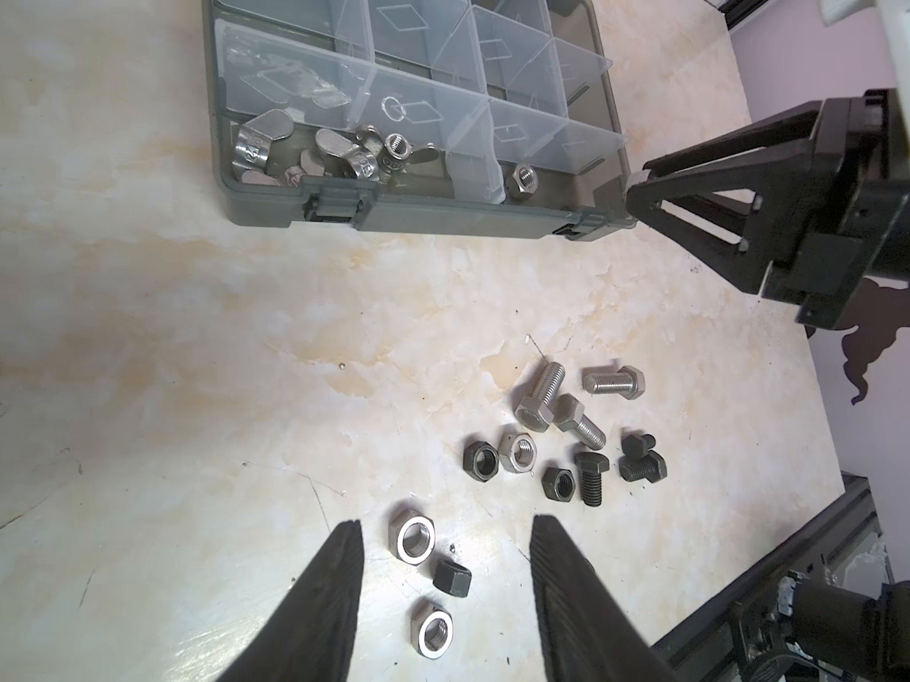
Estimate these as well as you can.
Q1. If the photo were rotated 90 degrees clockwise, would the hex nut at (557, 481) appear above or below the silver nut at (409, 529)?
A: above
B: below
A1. B

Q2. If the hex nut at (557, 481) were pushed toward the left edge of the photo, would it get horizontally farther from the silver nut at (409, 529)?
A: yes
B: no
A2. B

